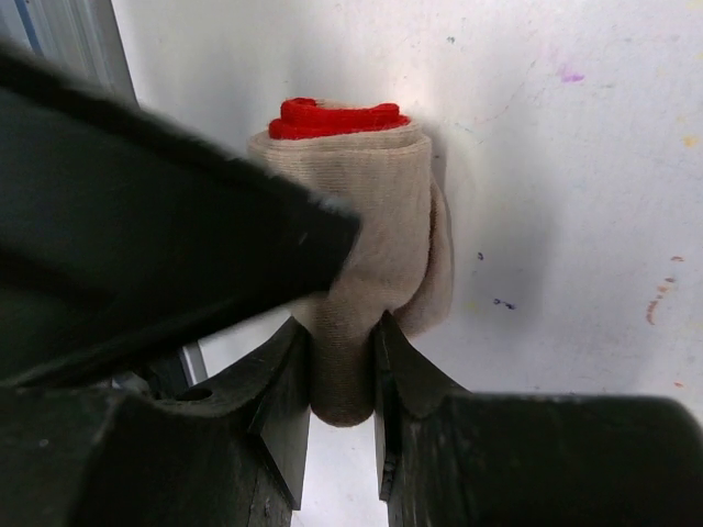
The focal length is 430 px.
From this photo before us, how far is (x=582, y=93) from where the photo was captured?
0.092 meters

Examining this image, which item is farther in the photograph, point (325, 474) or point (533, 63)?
point (325, 474)

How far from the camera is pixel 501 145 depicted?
107 millimetres

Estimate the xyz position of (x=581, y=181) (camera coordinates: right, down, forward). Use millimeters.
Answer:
(51, -18, 99)

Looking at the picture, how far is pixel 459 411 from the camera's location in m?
0.034

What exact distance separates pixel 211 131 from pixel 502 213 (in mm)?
121

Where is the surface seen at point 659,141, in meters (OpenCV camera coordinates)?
(0.061, -0.025, 0.087)

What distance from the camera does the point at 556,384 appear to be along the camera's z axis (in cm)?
12.7

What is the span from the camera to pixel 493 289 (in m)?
0.126

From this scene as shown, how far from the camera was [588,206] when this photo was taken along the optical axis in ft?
0.331

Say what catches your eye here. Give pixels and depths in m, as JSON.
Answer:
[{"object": "red core", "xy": [336, 118], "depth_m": 0.101}]

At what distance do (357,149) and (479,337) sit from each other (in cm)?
7.3

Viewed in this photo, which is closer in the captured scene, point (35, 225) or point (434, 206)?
point (35, 225)

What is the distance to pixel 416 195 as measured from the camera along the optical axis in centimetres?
10.8

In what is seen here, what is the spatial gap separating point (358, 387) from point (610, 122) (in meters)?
0.090

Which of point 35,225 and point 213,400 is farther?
point 213,400

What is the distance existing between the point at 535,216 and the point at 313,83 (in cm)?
7.7

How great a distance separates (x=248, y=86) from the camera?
5.91 inches
